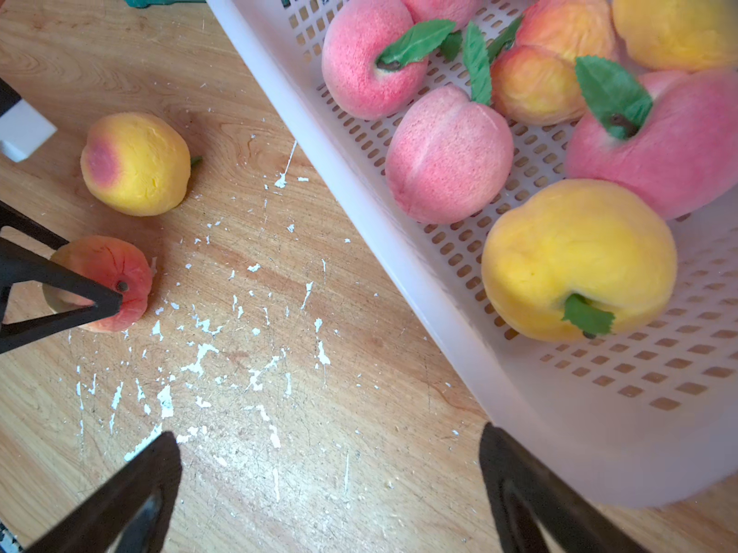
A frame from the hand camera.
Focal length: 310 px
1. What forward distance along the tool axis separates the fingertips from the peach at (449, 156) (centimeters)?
About 11.8 centimeters.
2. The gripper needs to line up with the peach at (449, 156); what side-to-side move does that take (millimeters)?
Just about 64 millimeters right.
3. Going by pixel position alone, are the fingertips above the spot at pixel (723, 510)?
Yes.
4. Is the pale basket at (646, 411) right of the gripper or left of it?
Right, no doubt.
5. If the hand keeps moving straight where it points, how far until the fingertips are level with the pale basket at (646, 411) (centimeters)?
Roughly 1.6 centimeters ahead of the tips.
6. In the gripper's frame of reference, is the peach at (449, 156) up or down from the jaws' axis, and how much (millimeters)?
It's 64 millimeters up.
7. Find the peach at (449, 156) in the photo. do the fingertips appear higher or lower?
The fingertips are lower in the photo.
